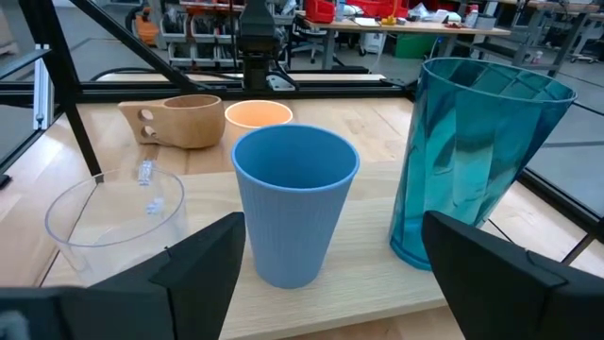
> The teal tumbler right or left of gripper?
Right
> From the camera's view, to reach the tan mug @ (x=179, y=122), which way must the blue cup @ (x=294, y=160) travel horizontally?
Left
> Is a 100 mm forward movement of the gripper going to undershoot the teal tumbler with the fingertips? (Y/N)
N
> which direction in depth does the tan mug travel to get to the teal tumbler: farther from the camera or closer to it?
Closer
